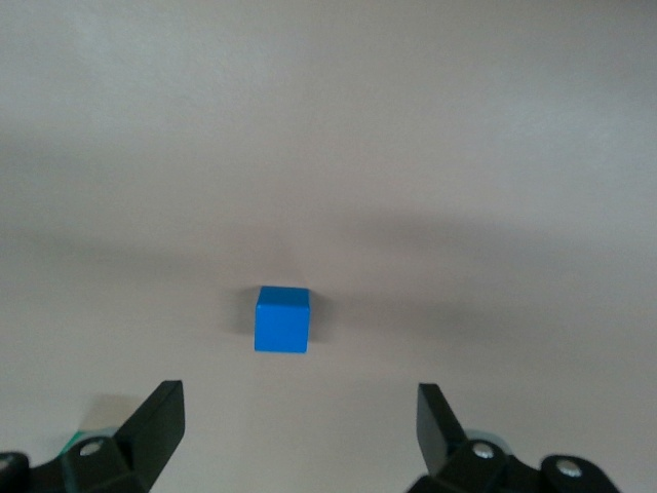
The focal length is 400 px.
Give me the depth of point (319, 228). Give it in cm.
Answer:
39.6 centimeters
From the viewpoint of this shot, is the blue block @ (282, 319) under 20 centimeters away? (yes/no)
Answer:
No
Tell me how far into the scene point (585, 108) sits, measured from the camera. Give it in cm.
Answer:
37.4 centimeters
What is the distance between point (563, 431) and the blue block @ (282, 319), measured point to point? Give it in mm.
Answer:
382 millimeters
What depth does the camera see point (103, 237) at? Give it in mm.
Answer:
389 millimeters
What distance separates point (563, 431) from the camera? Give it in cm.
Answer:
48.2 centimeters
